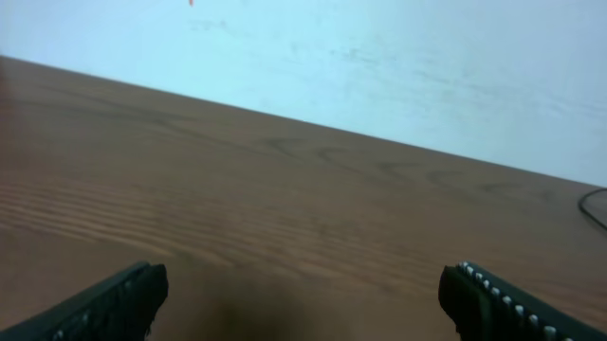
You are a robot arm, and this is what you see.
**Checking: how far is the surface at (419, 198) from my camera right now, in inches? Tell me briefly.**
In this image, the depth of the surface at (419, 198) is roughly 19.3 inches.

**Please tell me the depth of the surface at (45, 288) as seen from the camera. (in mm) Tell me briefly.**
Seen from the camera, the surface at (45, 288) lies at a depth of 263 millimetres.

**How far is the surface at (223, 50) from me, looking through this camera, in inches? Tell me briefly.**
The camera sees the surface at (223, 50) at a depth of 21.0 inches.

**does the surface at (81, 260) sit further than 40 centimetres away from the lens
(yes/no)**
no

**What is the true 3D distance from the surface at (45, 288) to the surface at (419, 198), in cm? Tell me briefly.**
The surface at (45, 288) and the surface at (419, 198) are 46.7 centimetres apart.

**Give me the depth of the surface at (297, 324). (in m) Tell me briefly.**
In this image, the depth of the surface at (297, 324) is roughly 0.287 metres.

